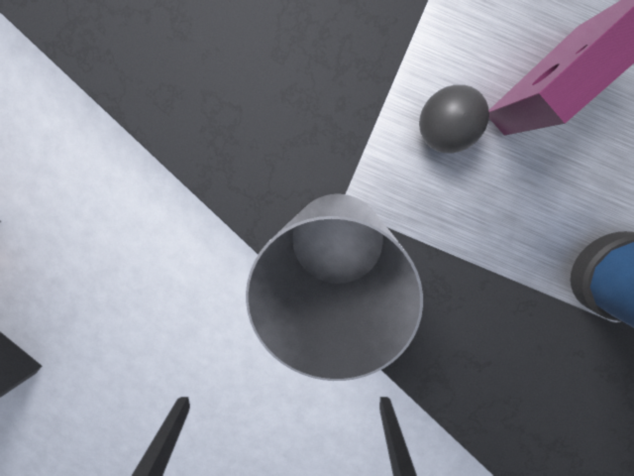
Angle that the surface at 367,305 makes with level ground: 89°
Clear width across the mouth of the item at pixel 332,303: 100 millimetres
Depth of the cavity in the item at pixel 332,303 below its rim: 157 millimetres
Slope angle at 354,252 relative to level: 0°
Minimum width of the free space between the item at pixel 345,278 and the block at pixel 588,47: 138 millimetres
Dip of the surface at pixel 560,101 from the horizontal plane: 0°
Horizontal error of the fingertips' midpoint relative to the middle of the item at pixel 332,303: 13 millimetres
